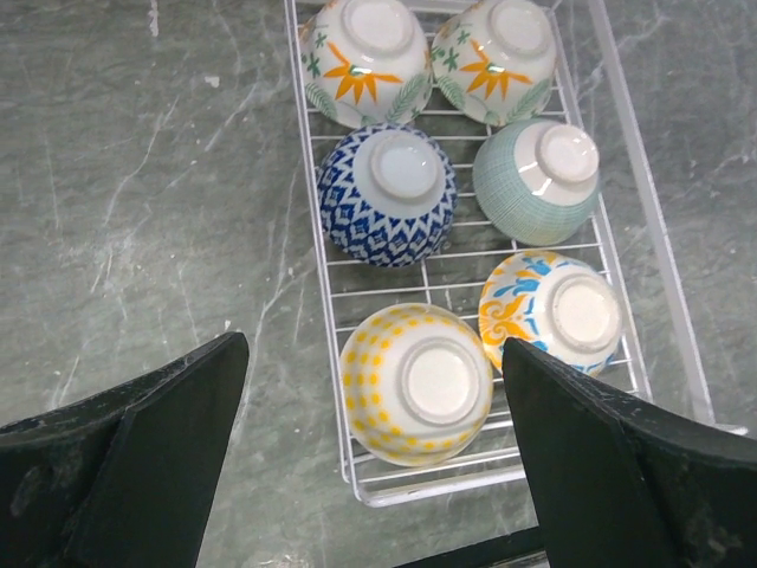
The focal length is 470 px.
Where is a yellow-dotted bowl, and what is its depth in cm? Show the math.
Position in the image: (416, 369)
Opposite edges: (406, 304), (430, 463)
Size in the image = sqrt((430 - 406)**2 + (463 - 304)**2) = 161 px
Physical size ~ 11.2 cm
Distance from the camera = focal length * physical size / size in the image = 470 * 11.2 / 161 = 32.7 cm
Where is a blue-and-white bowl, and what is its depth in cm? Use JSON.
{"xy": [387, 182], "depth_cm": 31.8}
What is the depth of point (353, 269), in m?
0.405
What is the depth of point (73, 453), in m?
0.067
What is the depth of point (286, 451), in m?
0.362
